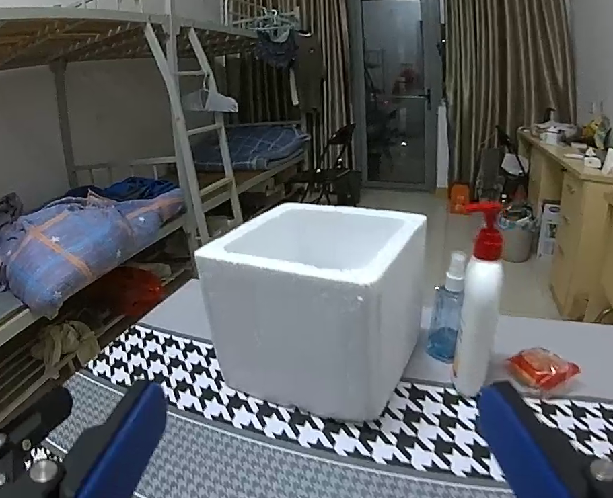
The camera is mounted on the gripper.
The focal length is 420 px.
[INFO] pixel (219, 415) depth (m): 0.39
[INFO] pixel (544, 34) distance to camera (m): 2.81
[INFO] farther object (pixel (521, 382) | pixel (433, 23)): pixel (433, 23)
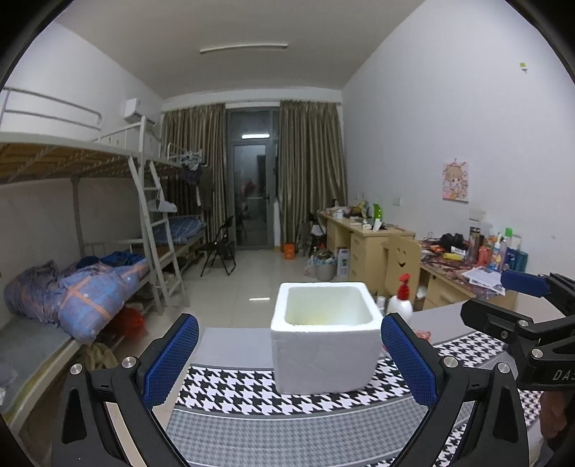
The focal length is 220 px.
[INFO] pixel (277, 164) depth (m): 3.68
[INFO] pixel (286, 130) distance to camera (m): 3.40
[INFO] farther object (pixel (201, 412) | pixel (125, 277)): pixel (125, 277)
